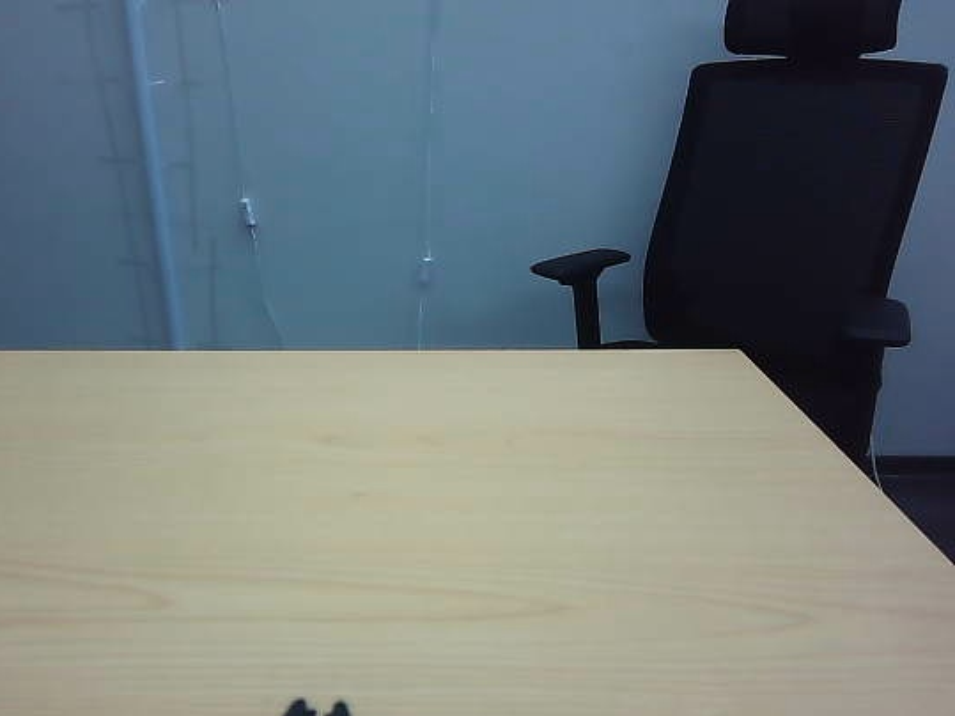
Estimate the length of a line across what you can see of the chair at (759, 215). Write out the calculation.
Actual size ≈ 43.4 cm
Endpoints: (662, 202), (901, 235)
Size in pixels = sqrt((901 - 662)^2 + (235 - 202)^2) = 241 px
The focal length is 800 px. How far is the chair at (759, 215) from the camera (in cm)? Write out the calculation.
Distance from the camera = focal length * actual size / size in pixels = 800 * 43.4 / 241 = 144.1 cm
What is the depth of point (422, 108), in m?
1.702
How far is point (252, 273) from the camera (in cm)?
187.6
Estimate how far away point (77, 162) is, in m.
1.791
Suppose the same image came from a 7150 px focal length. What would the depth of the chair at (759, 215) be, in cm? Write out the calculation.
Distance from the camera = focal length * actual size / size in pixels = 7150 * 43.4 / 241 = 1287.6 cm
